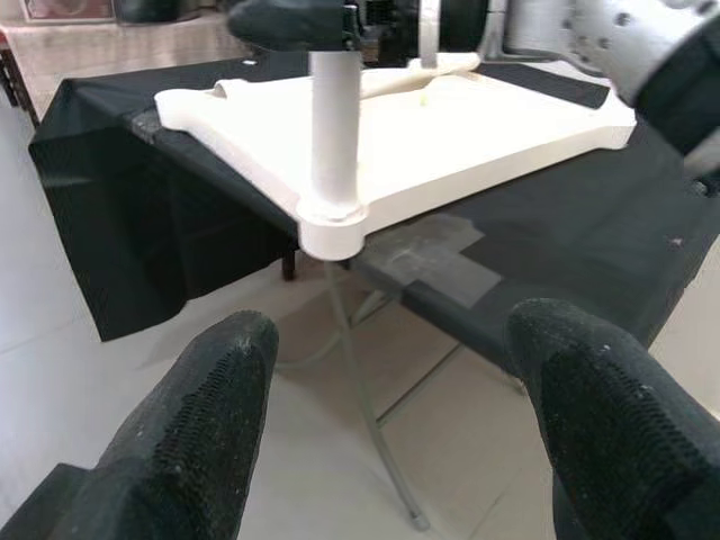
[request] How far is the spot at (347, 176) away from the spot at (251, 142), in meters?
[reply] 0.185 meters.
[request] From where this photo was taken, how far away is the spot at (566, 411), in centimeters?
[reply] 7.7 centimeters.
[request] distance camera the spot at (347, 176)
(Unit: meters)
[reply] 0.350 meters.
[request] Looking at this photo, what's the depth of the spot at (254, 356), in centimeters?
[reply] 8.6 centimeters.
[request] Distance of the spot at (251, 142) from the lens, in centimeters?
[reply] 48.7 centimeters.
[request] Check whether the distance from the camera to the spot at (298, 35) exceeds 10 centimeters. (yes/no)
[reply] Yes.
